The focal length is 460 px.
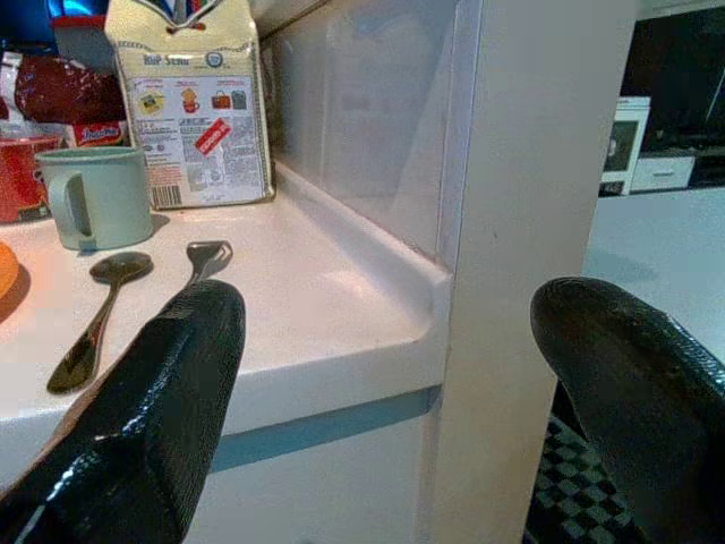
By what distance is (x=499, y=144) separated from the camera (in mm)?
238

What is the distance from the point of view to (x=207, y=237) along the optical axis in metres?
0.44

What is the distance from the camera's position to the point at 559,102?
0.24 meters

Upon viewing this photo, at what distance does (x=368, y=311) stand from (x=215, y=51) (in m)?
0.37

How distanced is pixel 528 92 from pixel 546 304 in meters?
0.17

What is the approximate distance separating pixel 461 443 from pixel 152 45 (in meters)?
0.50

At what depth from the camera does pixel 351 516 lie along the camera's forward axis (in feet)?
1.03

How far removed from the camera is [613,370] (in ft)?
0.25

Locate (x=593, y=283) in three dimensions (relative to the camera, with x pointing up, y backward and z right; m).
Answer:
(-0.004, -0.091, 0.047)

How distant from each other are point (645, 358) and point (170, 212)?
21.61 inches

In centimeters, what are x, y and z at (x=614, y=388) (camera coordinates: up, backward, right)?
(-2.1, -7.6, 4.2)

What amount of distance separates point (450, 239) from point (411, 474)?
17.6 centimetres

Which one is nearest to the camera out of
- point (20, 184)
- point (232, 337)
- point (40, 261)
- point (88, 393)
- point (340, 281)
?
point (88, 393)

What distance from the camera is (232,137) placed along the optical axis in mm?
532

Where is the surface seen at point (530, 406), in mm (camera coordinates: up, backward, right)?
(-103, -330, 123)

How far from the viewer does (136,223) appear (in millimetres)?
421

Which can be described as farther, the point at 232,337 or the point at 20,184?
the point at 20,184

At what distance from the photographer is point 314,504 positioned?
0.30 metres

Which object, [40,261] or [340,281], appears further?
[40,261]

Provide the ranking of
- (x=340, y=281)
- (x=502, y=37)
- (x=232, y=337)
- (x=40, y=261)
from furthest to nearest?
1. (x=40, y=261)
2. (x=340, y=281)
3. (x=502, y=37)
4. (x=232, y=337)

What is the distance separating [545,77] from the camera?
0.767ft

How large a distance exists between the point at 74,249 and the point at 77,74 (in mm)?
267

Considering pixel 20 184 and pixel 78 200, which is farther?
pixel 20 184
